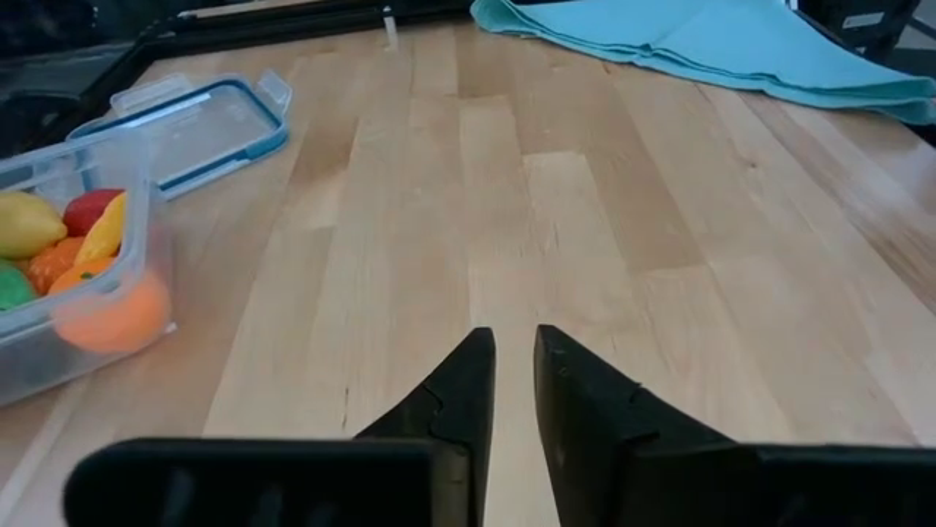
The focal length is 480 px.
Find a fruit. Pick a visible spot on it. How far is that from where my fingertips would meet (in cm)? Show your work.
Where the fingertips would meet: pixel (516, 351), depth ≈ 11.0 cm
Fruit: pixel (34, 229), depth ≈ 28.5 cm
Ahead = object depth - fingertip depth = 28.5 - 11.0 = 17.5 cm
Right of the fingertips ≈ -27.6 cm
Down from the fingertips ≈ -4.3 cm
Straight-line distance = √(ahead² + right² + down²) = √(17.5² + (-27.6)² + (-4.3)²) = 33.0 cm
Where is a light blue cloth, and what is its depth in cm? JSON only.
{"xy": [739, 44], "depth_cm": 43.1}
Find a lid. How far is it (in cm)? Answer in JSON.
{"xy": [212, 126], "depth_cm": 44.3}
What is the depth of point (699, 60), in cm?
42.2
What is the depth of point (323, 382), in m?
0.248
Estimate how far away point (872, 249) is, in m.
0.269
